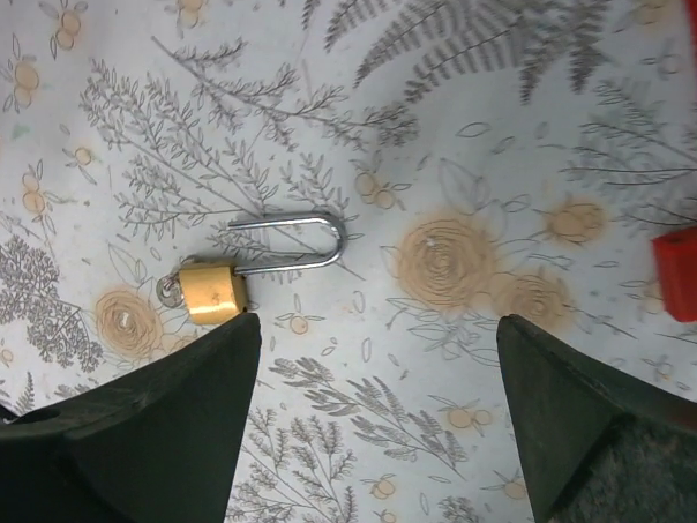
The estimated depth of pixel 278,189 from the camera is 225 mm.
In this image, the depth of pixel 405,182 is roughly 209 mm.
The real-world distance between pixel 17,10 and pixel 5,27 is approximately 11 mm.
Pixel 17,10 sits 233 mm from the camera.
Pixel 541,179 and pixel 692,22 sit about 72 mm from each other.
